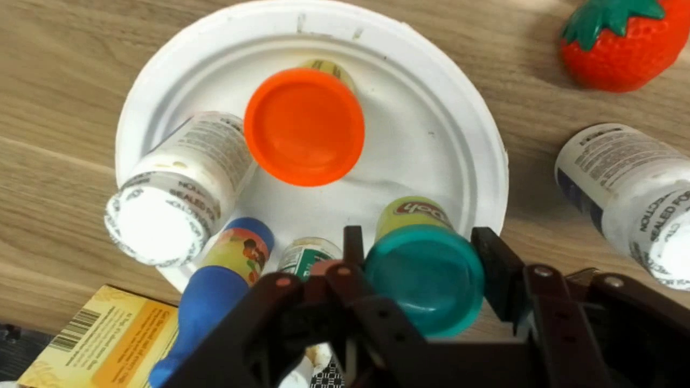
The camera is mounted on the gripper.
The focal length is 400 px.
Which side of the frame, right or left, would you cut away to lose the teal lid @ [423, 283] while keeping the blue bottle @ [215, 293]? Answer in JSON.
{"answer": "right"}
If the box drawn around the blue bottle @ [215, 293] is expanded until it covers the teal lid @ [423, 283] too, which vertical edge of the box stays where it was, the right or left one? Answer in JSON.
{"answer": "left"}
